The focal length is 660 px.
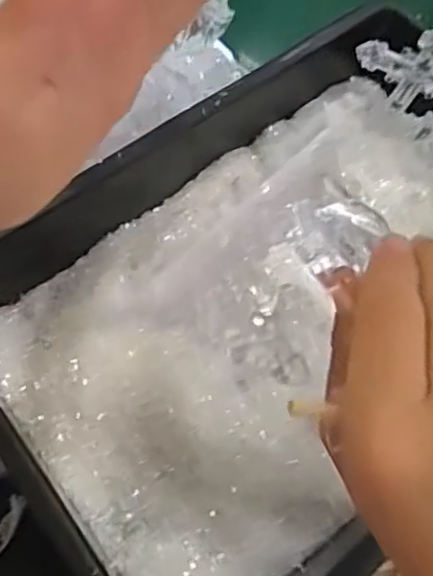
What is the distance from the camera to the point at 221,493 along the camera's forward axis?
1.350 feet

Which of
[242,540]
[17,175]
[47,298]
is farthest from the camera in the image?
[47,298]

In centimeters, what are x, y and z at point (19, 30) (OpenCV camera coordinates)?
(-5.5, -7.3, 17.6)

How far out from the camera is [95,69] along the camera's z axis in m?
0.22

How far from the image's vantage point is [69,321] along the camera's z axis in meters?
0.44

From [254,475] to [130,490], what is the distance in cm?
7.5

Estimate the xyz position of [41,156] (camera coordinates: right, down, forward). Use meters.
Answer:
(-0.058, -0.043, 0.210)

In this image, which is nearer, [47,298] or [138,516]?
[138,516]

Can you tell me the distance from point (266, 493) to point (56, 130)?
0.28 metres

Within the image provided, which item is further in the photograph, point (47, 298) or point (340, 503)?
point (47, 298)

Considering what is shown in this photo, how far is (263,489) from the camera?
409mm

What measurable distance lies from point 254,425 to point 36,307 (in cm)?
16.8

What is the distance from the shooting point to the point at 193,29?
53.3 cm

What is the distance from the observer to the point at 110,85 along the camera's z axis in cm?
23.4

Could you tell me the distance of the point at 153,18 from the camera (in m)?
0.23

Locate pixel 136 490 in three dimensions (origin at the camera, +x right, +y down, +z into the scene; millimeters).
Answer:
(-50, 122, 407)

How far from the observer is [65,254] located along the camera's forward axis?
44.9cm

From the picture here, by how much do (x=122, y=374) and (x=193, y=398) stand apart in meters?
0.05

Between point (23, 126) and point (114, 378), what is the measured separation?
0.795 ft

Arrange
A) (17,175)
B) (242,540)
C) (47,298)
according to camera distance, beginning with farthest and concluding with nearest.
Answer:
(47,298)
(242,540)
(17,175)

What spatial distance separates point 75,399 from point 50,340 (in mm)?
52

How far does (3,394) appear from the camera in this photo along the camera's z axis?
1.368 ft
